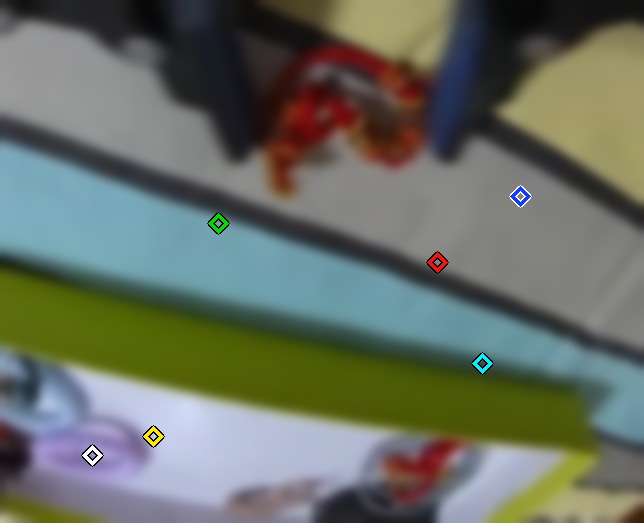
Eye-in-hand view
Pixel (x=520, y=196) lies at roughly 142 millimeters from the camera.
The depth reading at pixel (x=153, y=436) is 209 millimeters.
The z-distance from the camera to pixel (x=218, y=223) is 145 millimeters.
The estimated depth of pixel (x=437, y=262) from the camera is 156 millimeters.
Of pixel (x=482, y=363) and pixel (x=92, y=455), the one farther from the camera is pixel (x=92, y=455).
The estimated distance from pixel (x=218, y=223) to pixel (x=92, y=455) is 155 millimeters.
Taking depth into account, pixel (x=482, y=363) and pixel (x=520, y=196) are 73 millimeters apart.
